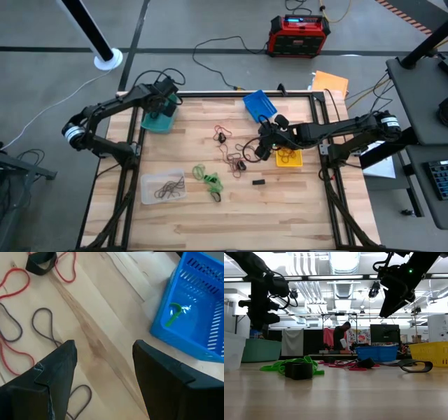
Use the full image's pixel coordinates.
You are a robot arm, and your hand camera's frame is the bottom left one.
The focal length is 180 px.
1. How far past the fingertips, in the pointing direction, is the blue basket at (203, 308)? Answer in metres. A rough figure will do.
approx. 0.20 m
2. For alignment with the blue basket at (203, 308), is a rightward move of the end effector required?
yes
